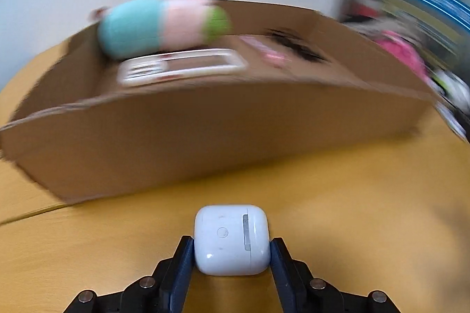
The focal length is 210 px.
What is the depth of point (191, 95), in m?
0.085
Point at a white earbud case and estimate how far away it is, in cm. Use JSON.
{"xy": [231, 236], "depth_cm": 10.9}
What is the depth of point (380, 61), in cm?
24.3
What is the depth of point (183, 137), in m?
0.110
